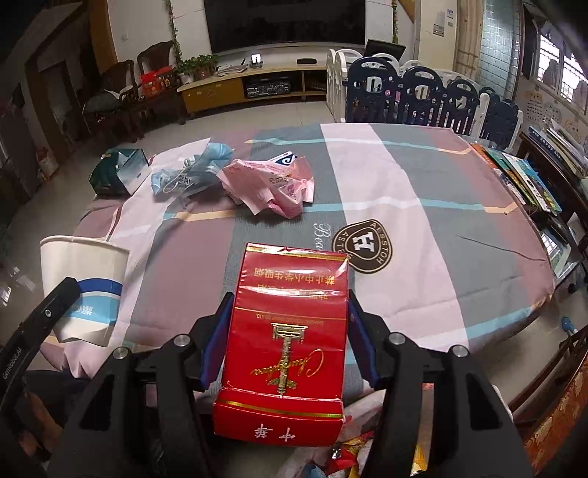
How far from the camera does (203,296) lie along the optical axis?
0.24m

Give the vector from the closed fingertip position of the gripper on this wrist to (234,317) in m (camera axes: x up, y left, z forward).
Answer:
(0.000, 0.028, -0.030)

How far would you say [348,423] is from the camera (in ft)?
0.47

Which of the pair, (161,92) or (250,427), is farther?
(161,92)

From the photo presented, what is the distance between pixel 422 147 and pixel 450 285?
35.6 centimetres

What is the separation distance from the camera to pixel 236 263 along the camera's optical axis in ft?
0.88

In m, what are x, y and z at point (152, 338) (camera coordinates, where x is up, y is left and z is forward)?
(-0.115, 0.159, 0.205)

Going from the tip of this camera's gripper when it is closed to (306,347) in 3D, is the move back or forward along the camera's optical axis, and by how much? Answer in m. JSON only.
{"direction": "back", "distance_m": 0.037}

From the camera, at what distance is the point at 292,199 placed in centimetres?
29.3

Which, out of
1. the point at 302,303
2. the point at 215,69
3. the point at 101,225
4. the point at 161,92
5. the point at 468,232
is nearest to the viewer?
the point at 302,303

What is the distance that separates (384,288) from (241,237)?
0.622ft

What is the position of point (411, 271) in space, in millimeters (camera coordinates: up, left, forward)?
(-40, -143, 243)

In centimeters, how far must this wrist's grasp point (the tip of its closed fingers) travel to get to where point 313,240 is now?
16.0

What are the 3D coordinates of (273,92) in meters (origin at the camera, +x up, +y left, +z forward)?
(1.428, 0.173, 1.884)

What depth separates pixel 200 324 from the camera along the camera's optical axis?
0.280 feet

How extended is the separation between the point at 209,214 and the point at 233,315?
10.15 inches

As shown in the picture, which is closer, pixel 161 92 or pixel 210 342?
pixel 210 342

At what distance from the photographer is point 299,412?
0.07 meters

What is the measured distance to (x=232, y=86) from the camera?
1.75m

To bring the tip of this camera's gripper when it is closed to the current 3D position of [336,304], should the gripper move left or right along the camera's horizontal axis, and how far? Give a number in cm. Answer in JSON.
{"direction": "right", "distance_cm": 2.0}

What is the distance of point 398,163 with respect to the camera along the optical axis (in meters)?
0.39

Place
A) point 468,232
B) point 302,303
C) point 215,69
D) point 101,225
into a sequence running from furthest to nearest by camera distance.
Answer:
point 215,69
point 101,225
point 468,232
point 302,303

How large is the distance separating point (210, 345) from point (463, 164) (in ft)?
1.87

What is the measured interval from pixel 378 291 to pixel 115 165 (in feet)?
1.72

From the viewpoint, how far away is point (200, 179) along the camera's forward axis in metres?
0.32

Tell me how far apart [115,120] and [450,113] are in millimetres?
3203

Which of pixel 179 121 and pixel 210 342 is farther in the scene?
pixel 179 121
